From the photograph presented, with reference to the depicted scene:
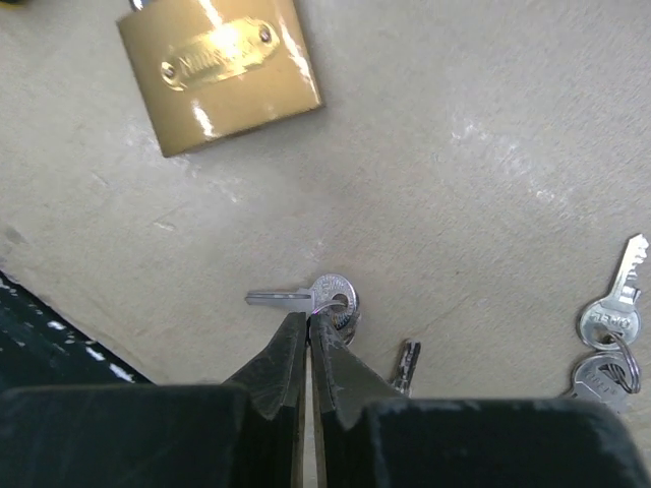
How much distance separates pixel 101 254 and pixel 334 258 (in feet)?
0.310

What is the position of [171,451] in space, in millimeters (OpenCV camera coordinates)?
(-11, 14, 30)

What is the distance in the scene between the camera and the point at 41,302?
0.186m

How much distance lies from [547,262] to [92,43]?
176 millimetres

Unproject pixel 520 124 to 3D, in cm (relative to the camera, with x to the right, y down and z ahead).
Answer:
(6.1, -3.8, 14.0)

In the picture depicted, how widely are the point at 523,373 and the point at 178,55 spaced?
0.522ft

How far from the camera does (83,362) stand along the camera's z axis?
0.609ft

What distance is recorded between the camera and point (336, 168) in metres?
0.152

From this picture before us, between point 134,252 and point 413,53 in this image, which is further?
point 134,252

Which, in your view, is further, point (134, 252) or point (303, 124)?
point (134, 252)

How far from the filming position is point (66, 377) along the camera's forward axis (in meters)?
0.189

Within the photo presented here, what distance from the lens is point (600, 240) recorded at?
0.476 ft

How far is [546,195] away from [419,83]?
0.055m

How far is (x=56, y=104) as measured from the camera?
0.162 metres

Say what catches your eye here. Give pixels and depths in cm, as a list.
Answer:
- brass padlock (220, 69): 13.5 cm
- silver key (307, 298): 16.4 cm

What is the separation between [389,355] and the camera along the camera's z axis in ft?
0.546

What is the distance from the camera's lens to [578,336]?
0.153 meters

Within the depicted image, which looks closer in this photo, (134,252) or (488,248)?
(488,248)
